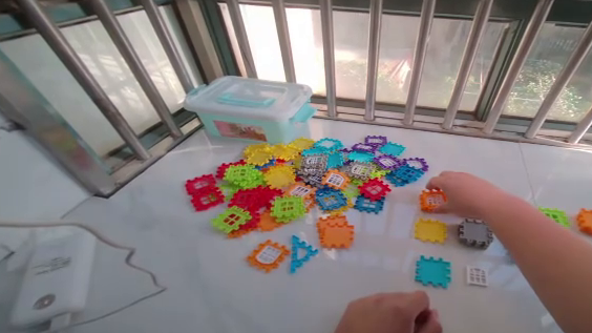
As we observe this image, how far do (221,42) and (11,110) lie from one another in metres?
0.47

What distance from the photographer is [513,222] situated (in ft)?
1.15

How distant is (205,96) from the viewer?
0.77m

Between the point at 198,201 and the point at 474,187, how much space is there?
48.2cm

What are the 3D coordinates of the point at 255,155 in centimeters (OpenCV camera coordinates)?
(-8.1, -3.3, 73.3)

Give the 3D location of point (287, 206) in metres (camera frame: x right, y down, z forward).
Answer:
(-0.009, 0.092, 0.611)

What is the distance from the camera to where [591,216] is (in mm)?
489

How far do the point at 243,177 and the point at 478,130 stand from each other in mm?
559

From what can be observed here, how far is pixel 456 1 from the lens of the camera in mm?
523

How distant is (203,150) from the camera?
2.593 ft

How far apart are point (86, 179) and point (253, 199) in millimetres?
294

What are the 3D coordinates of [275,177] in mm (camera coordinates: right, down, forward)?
(-35, 26, 673)

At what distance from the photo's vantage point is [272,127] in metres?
0.73

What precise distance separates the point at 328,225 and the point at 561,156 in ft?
2.08

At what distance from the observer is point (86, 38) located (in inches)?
57.74

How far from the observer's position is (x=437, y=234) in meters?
0.52

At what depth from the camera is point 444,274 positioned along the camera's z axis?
1.549 feet
